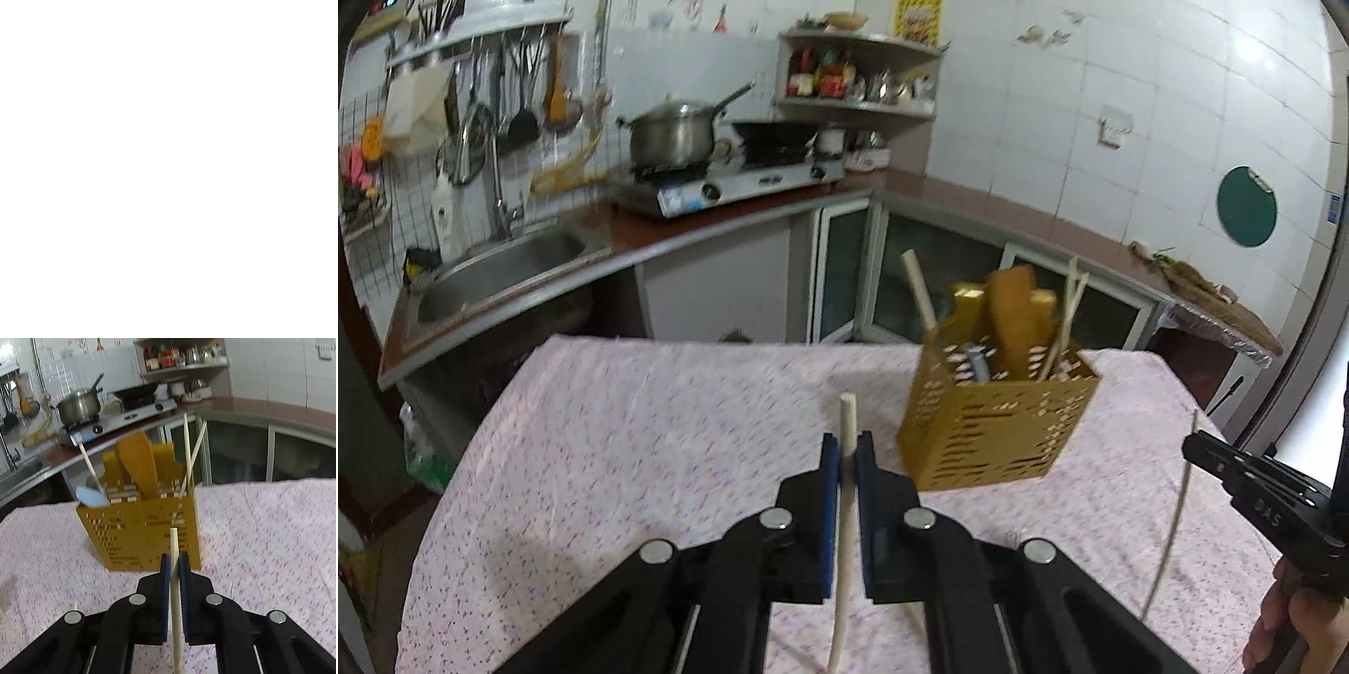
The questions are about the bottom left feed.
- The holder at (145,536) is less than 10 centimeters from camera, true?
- no
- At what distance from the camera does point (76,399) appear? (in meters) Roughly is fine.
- approx. 0.91 meters
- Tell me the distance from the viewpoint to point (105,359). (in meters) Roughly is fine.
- approx. 1.24 meters
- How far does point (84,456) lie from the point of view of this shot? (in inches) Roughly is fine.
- approx. 12 inches
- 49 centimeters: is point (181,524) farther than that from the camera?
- no
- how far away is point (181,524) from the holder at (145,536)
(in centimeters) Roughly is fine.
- approx. 5 centimeters
